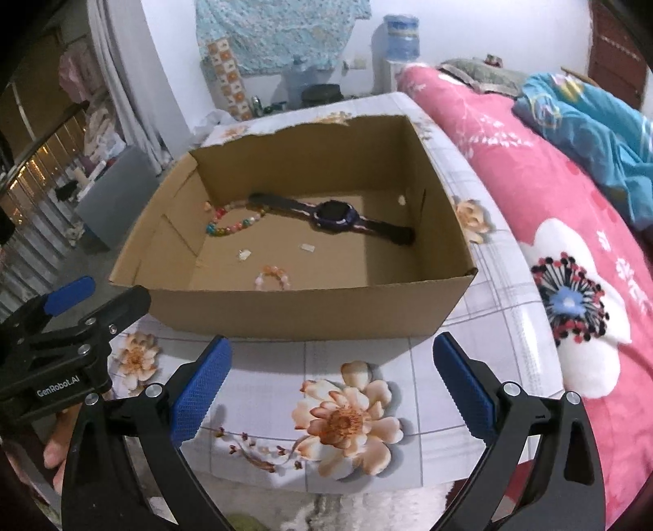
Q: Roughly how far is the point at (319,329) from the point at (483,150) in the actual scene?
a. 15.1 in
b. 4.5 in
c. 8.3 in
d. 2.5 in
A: a.
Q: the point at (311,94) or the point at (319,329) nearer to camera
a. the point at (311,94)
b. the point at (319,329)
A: b.
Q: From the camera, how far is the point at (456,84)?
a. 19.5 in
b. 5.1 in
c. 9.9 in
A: a.
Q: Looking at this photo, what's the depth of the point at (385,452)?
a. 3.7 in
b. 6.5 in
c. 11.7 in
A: b.
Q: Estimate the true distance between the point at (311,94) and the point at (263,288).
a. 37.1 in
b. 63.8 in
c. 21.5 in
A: b.
